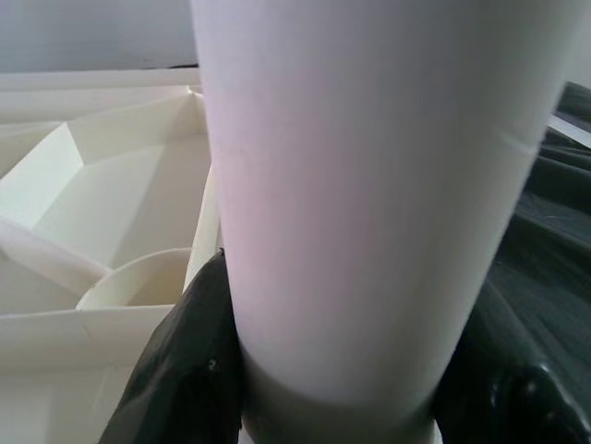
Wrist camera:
What distance separates point (206,282) from the camera? approx. 0.069 metres
Is it point (208,302) or point (493,75) that's farther from the camera? point (208,302)
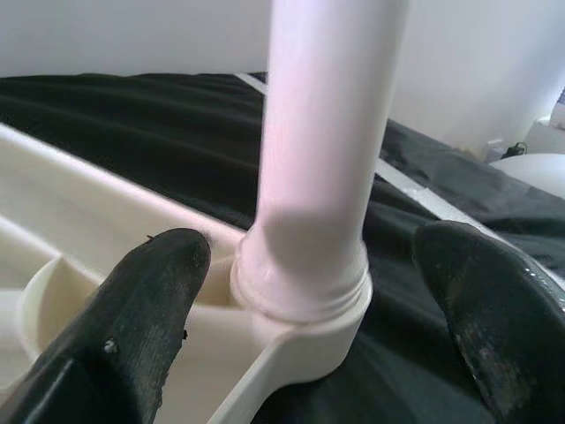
What distance separates point (511,299) from the camera? approx. 0.067 metres
Is it point (532,262) or point (365,112) that's farther from the camera? point (365,112)
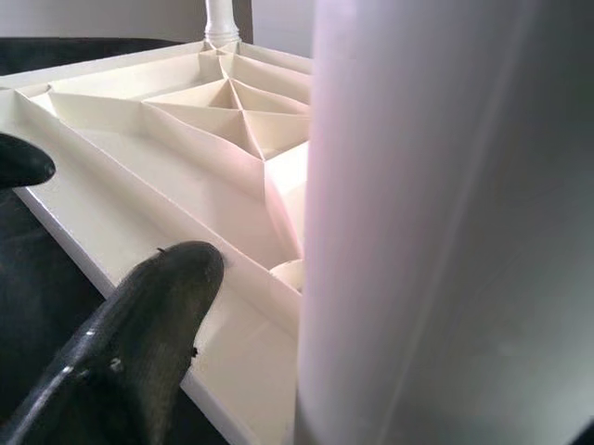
What distance separates point (566,124) from the camera? approx. 0.051 metres
Is it point (212,26) or point (479,77) that's farther from the camera? point (212,26)
